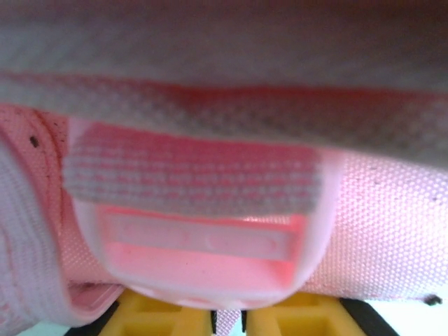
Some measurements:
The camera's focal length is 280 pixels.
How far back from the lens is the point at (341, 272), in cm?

6.2 centimetres

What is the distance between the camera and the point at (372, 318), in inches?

2.2 inches

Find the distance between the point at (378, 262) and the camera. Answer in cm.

6.1 centimetres

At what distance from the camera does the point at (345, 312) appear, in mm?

58 millimetres

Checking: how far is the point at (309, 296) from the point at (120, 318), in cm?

4.3 centimetres

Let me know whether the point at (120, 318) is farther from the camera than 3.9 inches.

No

